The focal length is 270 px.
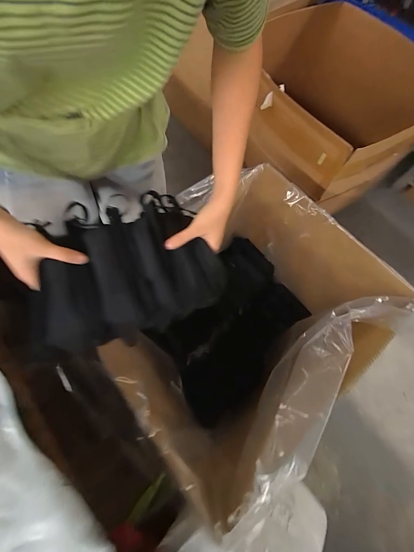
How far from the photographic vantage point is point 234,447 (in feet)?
2.816

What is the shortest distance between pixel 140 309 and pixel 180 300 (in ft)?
0.197

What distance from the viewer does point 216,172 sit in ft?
1.324

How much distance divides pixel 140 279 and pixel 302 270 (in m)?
0.587

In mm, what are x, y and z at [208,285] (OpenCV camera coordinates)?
(1, 13, 429)

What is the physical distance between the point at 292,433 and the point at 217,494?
0.713 feet

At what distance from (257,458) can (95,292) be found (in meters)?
0.418

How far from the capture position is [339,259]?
720mm

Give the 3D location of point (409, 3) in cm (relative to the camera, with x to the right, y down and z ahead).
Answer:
(123.8, -167.2, 149.2)

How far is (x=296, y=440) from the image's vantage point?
0.504 meters

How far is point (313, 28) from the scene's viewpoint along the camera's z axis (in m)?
0.999

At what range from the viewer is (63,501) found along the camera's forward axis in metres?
0.300

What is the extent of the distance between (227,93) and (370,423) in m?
1.311

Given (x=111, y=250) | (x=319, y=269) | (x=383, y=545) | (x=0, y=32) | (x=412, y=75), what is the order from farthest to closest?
(x=383, y=545) → (x=412, y=75) → (x=319, y=269) → (x=111, y=250) → (x=0, y=32)

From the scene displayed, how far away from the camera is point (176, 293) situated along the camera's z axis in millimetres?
399

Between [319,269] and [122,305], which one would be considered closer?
[122,305]

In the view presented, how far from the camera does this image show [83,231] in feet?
1.279

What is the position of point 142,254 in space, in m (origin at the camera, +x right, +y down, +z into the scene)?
(-0.098, -0.035, 0.397)

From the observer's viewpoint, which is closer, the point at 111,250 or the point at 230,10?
the point at 230,10

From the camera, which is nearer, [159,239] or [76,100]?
[76,100]

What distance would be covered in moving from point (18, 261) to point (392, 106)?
1316mm

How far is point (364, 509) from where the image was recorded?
3.581 feet

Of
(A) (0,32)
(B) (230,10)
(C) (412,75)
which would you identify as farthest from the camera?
(C) (412,75)
